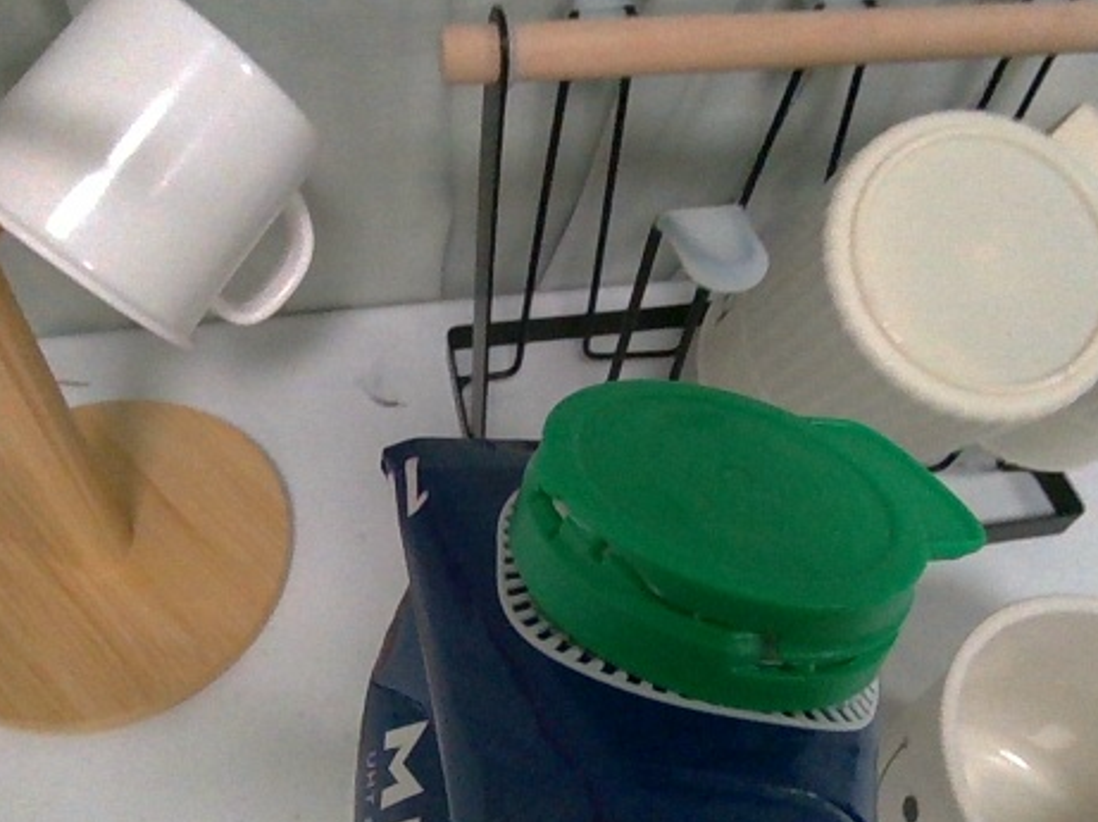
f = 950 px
Query: If the arm slides the wooden tree to the left in the image, does that move it toward or away from the green cap @ column 720, row 515?
Result: away from
Query: Looking at this photo, which side of the green cap @ column 720, row 515 holds the wooden tree, left or right?
Result: left
Query: Moving straight at a fixed speed, which of the wooden tree or the green cap @ column 720, row 515 would take the camera fewer seconds to touch?
Result: the green cap
